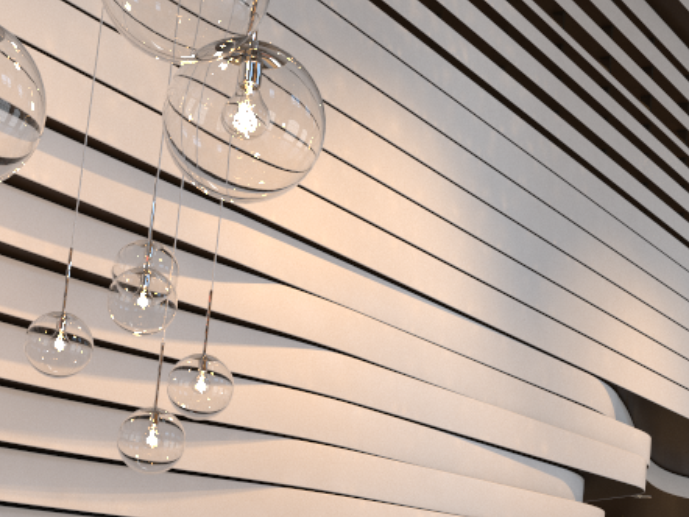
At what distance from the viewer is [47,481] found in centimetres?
454

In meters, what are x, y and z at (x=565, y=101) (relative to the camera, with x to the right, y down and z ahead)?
(1.12, -0.79, 7.00)

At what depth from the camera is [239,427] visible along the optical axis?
4.96 meters

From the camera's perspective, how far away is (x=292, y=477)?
16.4 ft

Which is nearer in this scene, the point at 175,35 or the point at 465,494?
the point at 175,35

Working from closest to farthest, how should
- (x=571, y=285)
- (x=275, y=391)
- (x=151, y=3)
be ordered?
(x=151, y=3), (x=275, y=391), (x=571, y=285)

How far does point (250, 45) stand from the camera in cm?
143

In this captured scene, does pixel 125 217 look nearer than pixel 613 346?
Yes

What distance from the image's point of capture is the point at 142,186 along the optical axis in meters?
4.47

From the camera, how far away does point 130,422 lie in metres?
3.43

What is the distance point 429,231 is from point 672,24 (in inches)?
132

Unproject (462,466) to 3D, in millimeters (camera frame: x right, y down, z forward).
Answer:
(511, 903, 5910)

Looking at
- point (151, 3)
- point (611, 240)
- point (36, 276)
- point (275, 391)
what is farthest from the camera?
point (611, 240)

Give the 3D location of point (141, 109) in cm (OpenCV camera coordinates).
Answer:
(-63, -46, 442)

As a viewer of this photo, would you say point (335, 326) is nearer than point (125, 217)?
No

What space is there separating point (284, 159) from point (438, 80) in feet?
15.1

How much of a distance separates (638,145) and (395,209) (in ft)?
9.18

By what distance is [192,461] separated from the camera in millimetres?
4794

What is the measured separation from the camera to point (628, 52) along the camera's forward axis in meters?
8.03

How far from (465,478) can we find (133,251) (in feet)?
8.64

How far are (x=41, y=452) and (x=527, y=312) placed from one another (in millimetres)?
2694

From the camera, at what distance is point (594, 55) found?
769cm

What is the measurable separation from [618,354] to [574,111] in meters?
1.35
